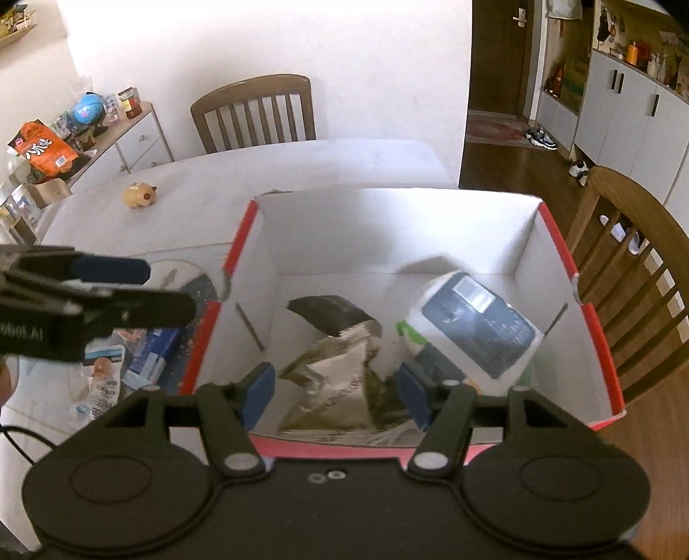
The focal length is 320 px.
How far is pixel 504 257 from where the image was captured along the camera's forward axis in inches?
12.47

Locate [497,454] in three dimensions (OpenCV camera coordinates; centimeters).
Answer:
(3.3, 3.3, 5.5)

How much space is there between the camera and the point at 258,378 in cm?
11.1

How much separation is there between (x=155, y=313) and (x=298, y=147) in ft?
1.740

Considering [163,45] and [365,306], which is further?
[163,45]

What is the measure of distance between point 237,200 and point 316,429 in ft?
1.255

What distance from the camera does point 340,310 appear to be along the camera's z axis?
27.1cm

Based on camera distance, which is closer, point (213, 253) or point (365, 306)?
point (365, 306)

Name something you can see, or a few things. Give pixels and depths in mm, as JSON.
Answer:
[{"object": "small yellow toy", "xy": [140, 194], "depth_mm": 491}, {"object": "red-and-white cardboard box", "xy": [603, 344], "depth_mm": 160}, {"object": "small black packet", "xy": [331, 312], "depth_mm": 269}]

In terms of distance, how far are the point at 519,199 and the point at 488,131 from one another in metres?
2.513

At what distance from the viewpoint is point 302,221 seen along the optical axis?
1.006 ft

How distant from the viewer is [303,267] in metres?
0.356

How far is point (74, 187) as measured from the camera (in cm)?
68.9

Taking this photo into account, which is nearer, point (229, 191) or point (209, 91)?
point (229, 191)

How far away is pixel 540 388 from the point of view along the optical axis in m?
0.245

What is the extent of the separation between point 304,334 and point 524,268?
242mm

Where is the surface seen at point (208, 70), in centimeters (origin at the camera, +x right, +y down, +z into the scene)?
(-49.8, -86.2, 94.2)

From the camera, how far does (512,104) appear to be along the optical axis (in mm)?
2271
